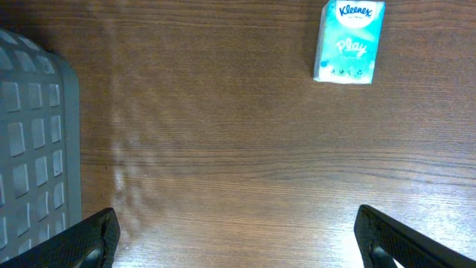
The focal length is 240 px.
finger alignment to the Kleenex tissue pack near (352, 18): Right by 10.8 cm and up by 7.1 cm
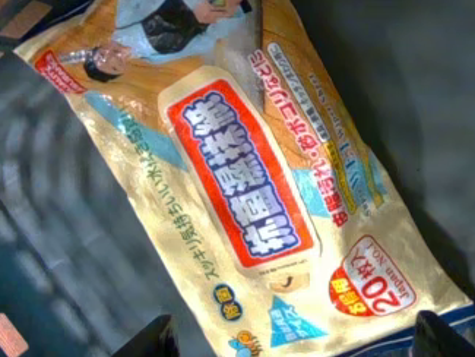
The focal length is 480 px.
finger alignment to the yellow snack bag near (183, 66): Left by 4.8 cm and up by 2.4 cm
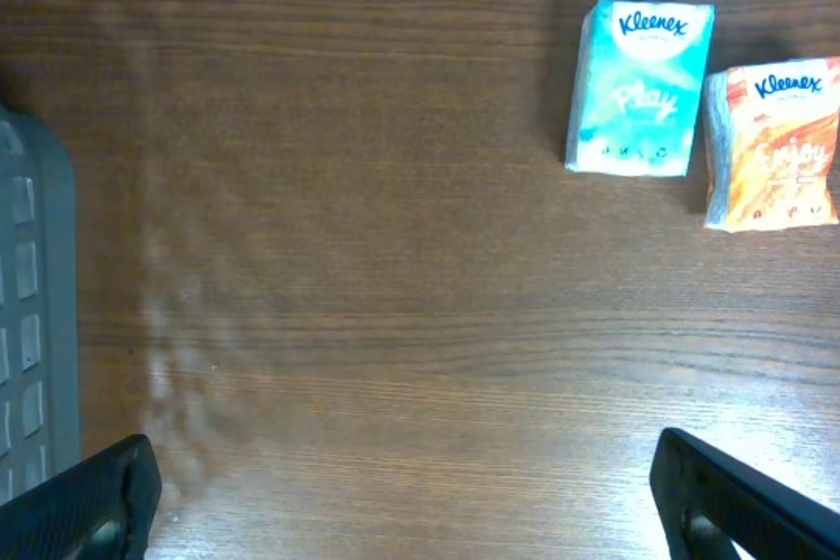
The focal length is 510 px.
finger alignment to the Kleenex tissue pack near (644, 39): Right by 10.6 cm and up by 7.1 cm
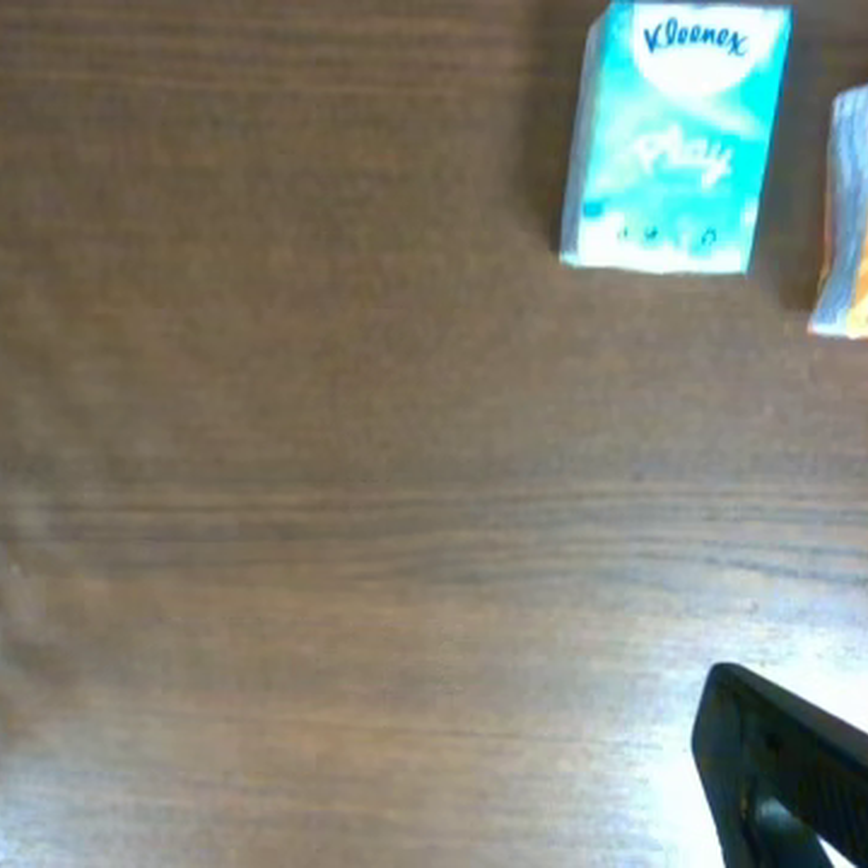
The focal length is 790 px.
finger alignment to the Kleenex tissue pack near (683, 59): Right by 10.6 cm and up by 7.1 cm
